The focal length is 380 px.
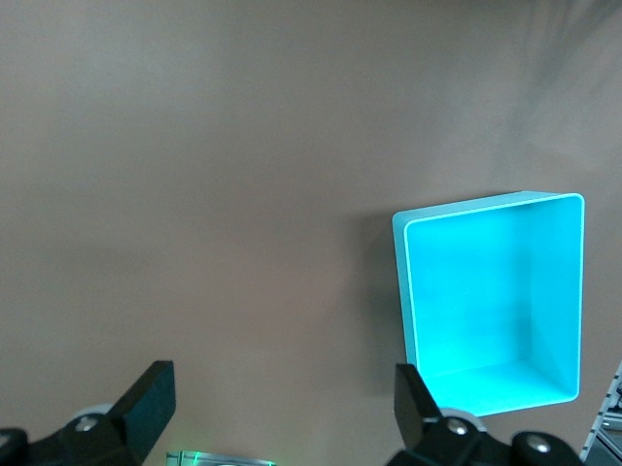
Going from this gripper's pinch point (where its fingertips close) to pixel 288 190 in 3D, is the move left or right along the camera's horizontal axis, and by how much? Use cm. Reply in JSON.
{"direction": "left", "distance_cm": 2.7}

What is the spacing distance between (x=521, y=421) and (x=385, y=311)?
35.7 centimetres

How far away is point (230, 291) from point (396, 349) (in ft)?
0.969

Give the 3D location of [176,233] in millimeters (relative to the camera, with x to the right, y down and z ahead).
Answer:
(-209, -2, 573)

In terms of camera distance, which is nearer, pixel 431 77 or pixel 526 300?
pixel 431 77

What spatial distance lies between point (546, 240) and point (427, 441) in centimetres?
58.5

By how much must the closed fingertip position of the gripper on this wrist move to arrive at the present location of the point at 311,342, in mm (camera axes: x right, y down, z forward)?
(8, 121, 467)

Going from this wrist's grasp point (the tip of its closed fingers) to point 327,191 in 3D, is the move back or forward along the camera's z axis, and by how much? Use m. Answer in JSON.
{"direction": "forward", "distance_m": 0.405}

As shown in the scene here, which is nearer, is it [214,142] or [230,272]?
[214,142]

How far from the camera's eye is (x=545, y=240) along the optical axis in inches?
22.96

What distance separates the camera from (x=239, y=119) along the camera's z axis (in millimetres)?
537

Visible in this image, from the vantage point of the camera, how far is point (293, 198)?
569 mm

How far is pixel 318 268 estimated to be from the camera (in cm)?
59.8

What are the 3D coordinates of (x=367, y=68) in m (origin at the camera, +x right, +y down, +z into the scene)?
(0.077, -0.235, 0.529)

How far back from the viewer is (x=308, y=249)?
0.590 metres

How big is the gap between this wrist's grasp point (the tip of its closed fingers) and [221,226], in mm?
436

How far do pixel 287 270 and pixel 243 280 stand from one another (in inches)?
2.80

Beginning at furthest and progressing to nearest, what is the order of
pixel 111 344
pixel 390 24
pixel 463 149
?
pixel 111 344 → pixel 463 149 → pixel 390 24

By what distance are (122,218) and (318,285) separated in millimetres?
316

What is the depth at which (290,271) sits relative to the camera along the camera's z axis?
597 millimetres

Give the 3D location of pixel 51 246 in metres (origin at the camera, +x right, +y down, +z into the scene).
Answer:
(-0.398, 0.018, 0.567)

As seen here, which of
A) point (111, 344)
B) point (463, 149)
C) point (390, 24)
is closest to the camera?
point (390, 24)

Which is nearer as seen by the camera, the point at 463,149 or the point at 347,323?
the point at 463,149

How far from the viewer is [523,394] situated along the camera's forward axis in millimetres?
589

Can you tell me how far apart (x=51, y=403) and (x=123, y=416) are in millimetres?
691

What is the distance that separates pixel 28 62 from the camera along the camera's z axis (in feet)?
1.653

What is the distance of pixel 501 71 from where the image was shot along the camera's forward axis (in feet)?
1.768
